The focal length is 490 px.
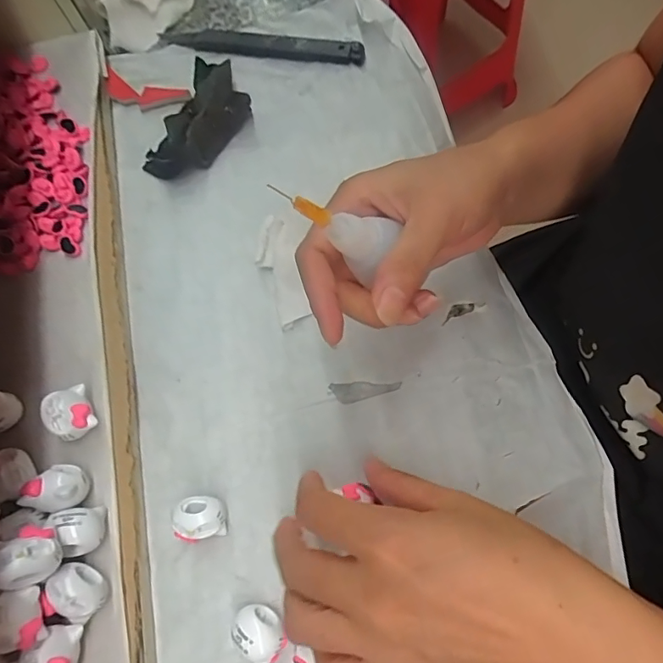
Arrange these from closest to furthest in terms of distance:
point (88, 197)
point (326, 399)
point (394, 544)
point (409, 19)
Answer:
point (394, 544) → point (326, 399) → point (88, 197) → point (409, 19)

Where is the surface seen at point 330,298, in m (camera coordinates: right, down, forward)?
(0.000, -0.013, 0.205)

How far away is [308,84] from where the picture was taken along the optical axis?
1.200ft

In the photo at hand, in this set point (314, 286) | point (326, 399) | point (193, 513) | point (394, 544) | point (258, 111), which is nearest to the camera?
point (394, 544)

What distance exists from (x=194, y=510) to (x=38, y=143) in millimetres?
246

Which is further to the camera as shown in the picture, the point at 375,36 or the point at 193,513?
the point at 375,36

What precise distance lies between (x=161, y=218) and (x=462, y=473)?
0.24 m

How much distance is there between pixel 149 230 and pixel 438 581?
267 mm

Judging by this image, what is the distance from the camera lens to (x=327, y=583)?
17.8cm

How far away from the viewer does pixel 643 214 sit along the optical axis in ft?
0.72

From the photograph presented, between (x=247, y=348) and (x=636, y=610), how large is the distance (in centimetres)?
22.2

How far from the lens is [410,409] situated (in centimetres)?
26.2

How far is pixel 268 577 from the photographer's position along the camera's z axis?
237 millimetres

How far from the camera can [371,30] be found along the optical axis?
0.36 metres

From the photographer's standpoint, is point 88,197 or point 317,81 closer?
point 88,197

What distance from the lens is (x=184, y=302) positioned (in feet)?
1.00

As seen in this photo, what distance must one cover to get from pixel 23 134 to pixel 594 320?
0.35 meters

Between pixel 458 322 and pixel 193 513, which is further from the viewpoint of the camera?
pixel 458 322

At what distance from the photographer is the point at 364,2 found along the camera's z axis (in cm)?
36.7

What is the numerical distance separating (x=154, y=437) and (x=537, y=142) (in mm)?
255

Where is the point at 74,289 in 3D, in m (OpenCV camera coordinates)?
(-0.143, -0.022, 0.297)

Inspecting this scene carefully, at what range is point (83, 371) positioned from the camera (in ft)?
0.91

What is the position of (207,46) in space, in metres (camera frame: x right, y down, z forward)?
(-0.086, -0.203, 0.381)
